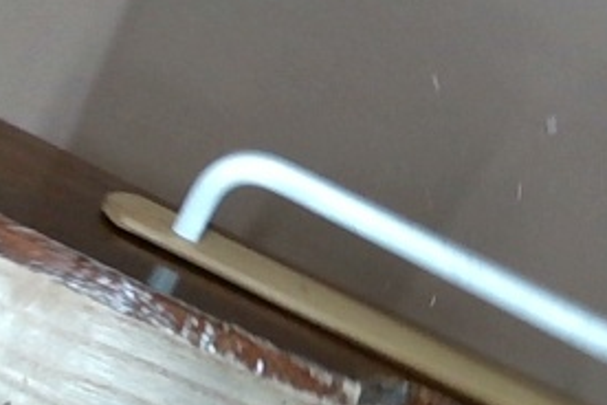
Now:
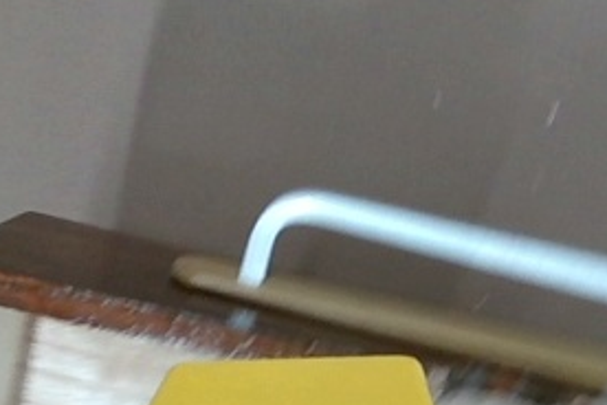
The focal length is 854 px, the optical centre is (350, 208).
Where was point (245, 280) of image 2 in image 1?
[179, 233]
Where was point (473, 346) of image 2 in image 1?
[404, 360]
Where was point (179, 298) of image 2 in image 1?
[102, 238]
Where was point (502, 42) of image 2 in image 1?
[516, 39]
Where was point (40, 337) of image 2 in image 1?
out of view
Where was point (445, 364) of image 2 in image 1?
[371, 372]
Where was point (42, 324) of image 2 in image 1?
out of view
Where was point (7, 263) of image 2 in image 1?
out of view
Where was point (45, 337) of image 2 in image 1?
out of view
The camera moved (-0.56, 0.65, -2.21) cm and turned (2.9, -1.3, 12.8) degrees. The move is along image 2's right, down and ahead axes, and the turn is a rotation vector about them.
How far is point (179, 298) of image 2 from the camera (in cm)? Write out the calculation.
In image 1: (102, 238)
Lens distortion: small
Without the rotation = (102, 238) rotated by (-2.9, 1.3, -12.8) degrees = (139, 333)
Shift in x = 139 - 179 = -40 px
Pixels from centre = 139 - 350 = -211 px
Depth = (focal length * move right - pixels from centre * move ahead) / shift = (854 * (-0.56) - (-211) * (-2.21)) / (-40) = (-478.24 - 466.31) / (-40) = -944.55 / (-40) = 23.6 cm
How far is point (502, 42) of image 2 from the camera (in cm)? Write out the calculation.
In image 1: (516, 39)
Lens distortion: small
Without the rotation = (516, 39) rotated by (-2.9, 1.3, -12.8) degrees = (498, 48)
Shift in y = 48 - 42 = 6 px, too small to triangulate
Estimated depth ~ 38.7 cm
